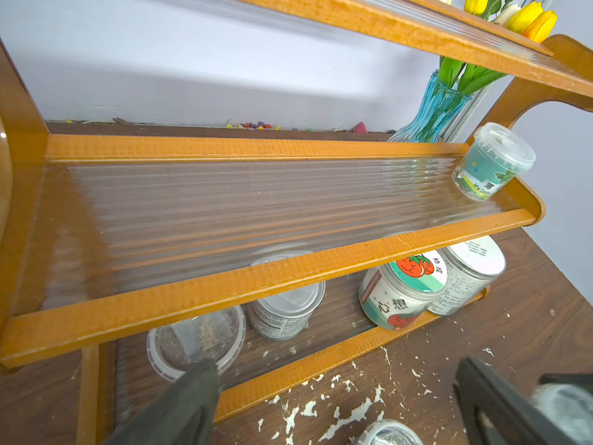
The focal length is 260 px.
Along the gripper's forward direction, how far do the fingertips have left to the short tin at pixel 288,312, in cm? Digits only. 12.1
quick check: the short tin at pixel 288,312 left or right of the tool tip left
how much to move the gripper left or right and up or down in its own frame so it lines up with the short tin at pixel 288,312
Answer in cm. left 4.4, down 9.2
